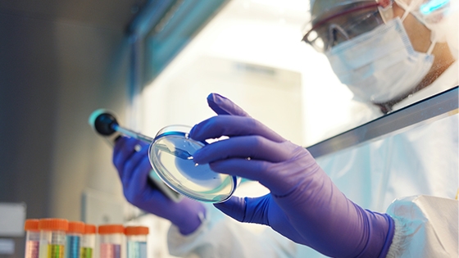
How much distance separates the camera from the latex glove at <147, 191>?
Somewhere near 100.4cm.
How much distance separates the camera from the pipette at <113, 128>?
Somewhere near 104.5cm.
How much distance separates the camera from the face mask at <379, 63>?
Somewhere near 84.0cm.
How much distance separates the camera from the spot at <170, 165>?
Somewhere near 72.0cm.
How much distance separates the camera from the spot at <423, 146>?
Somewhere near 86.7cm.
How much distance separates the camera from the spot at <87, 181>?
Somewhere near 130.1cm.
